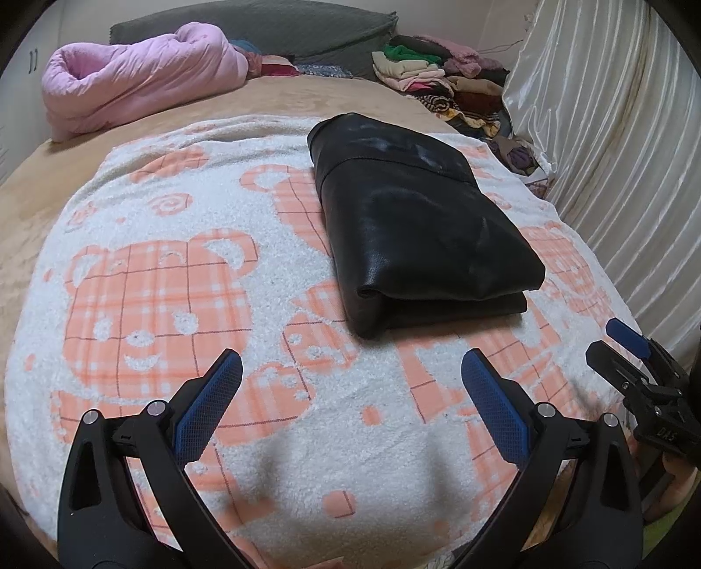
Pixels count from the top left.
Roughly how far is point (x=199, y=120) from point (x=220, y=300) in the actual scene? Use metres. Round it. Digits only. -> 0.58
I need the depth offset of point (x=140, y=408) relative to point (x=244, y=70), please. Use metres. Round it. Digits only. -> -0.74
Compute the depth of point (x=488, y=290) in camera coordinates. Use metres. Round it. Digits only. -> 0.21
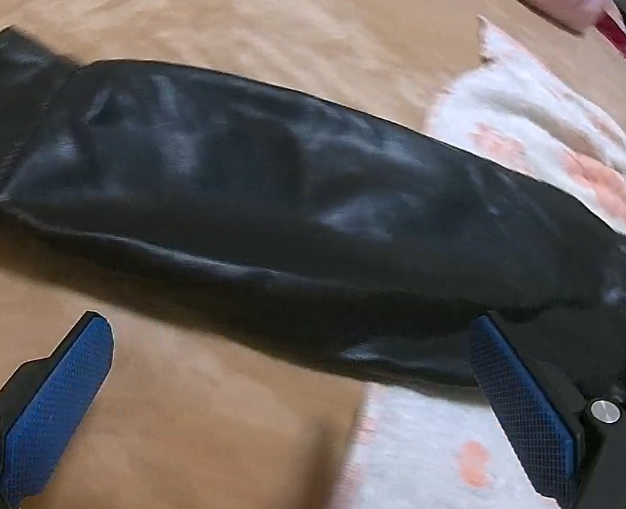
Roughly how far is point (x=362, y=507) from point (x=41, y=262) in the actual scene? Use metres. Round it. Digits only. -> 0.16
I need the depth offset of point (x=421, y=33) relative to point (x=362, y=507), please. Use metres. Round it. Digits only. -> 0.25
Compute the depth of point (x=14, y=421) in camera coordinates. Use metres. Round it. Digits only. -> 0.06
